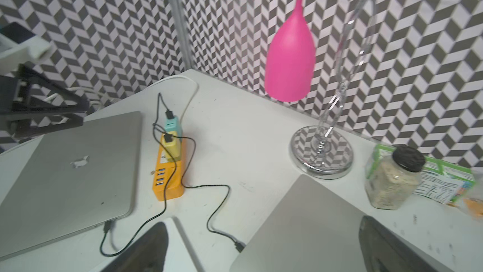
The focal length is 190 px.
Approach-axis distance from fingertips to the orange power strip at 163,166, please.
9 in or so.
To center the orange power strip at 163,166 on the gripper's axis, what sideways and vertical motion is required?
Shift 7 in left and 6 in down.
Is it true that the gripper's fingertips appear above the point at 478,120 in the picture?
No.
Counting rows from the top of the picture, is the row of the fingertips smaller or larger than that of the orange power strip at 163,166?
The row number is larger for the fingertips.
